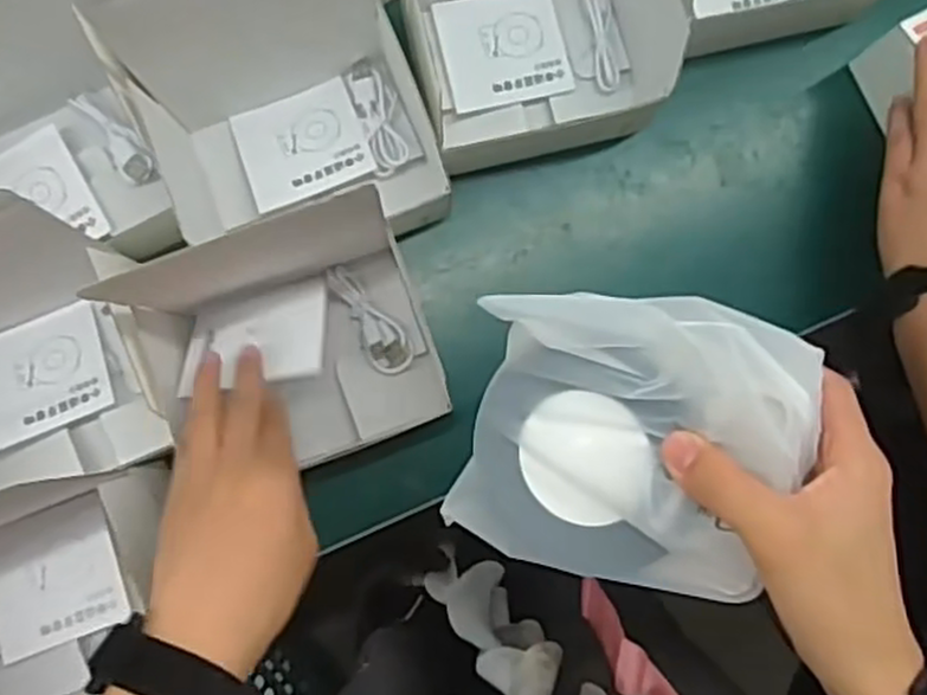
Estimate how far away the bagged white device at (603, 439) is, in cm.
37.2
